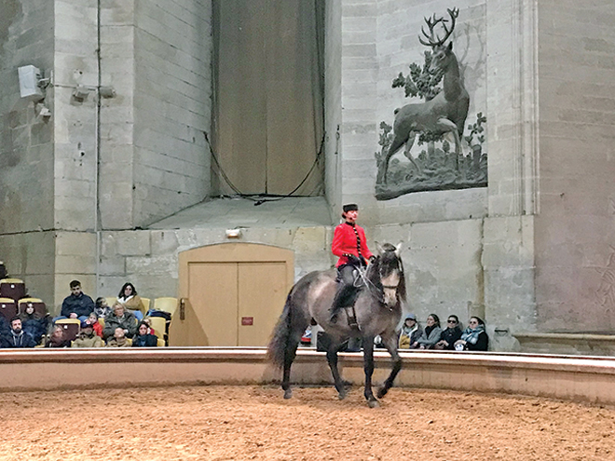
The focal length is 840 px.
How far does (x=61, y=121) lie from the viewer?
15.0m

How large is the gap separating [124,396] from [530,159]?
699cm

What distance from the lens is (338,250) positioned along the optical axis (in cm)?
792

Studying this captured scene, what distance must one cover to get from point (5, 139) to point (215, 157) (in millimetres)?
4178

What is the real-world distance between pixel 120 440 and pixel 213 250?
8.89 metres

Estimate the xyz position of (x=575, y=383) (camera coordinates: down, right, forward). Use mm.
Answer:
(1364, 2391, 7502)

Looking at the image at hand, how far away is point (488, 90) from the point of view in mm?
12853

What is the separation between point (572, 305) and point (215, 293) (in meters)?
6.11

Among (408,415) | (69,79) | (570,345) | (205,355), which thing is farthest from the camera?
(69,79)

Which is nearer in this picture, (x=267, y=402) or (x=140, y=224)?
(x=267, y=402)

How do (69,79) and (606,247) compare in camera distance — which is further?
(69,79)

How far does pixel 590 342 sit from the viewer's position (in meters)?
11.0

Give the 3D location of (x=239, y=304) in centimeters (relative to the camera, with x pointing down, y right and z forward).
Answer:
(131, -121, 1491)

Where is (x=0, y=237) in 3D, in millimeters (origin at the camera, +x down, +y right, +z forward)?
(141, -5817, 15774)

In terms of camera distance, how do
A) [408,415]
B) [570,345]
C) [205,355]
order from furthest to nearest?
[570,345], [205,355], [408,415]

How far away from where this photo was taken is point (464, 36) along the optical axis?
13.2 m

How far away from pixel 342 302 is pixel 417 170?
619 cm

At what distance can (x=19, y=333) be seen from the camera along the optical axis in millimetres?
11623

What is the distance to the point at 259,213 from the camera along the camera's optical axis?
1590 cm

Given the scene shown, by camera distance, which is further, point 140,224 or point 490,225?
point 140,224

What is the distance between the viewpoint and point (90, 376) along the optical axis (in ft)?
29.2

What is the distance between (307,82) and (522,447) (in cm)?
1256

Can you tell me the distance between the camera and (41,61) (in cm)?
1526
